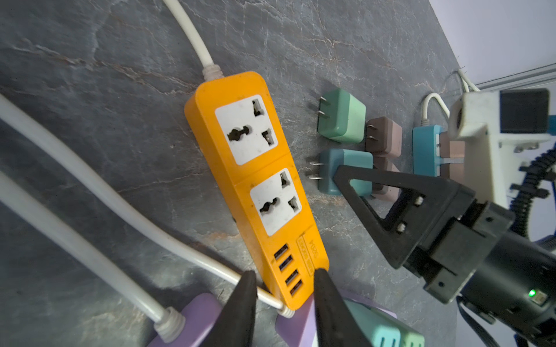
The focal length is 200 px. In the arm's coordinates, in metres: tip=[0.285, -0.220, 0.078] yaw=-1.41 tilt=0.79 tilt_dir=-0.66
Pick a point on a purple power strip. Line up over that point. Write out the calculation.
Purple power strip: at (201, 311)
Where the gripper would land: (226, 245)
Offset right in the picture ≈ -0.022 m
Offset up in the picture ≈ -0.030 m
Picture right, in the arm's axes = (cos(yaw), sin(yaw)) = (cos(-1.41), sin(-1.41)) = (0.160, -0.987)
Picture up, in the arm's axes = (-sin(yaw), cos(yaw)) = (0.987, 0.160)
Move = offset right · picture right + offset up · picture up = -0.022 · (0.160, -0.987) + (-0.030) · (0.987, 0.160) = (-0.033, 0.017) m
Goal = tip + move = (0.285, -0.220) + (-0.033, 0.017) = (0.252, -0.203) m
Length of the move = √((-0.033)² + 0.017²) = 0.037 m
Lined up already (within 0.02 m)? 0.037 ≥ 0.02, so no
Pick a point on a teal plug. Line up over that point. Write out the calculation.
Teal plug: at (342, 110)
Where the gripper would land: (226, 245)
Offset right in the picture ≈ 0.099 m
Offset up in the picture ≈ 0.108 m
Picture right, in the arm's axes = (cos(yaw), sin(yaw)) = (cos(-1.41), sin(-1.41)) = (0.160, -0.987)
Picture up, in the arm's axes = (-sin(yaw), cos(yaw)) = (0.987, 0.160)
Move = offset right · picture right + offset up · picture up = 0.099 · (0.160, -0.987) + 0.108 · (0.987, 0.160) = (0.122, -0.080) m
Goal = tip + move = (0.285, -0.220) + (0.122, -0.080) = (0.407, -0.300) m
Length of the move = √(0.122² + (-0.080)²) = 0.146 m
Lined up already (within 0.02 m)? 0.146 ≥ 0.02, so no
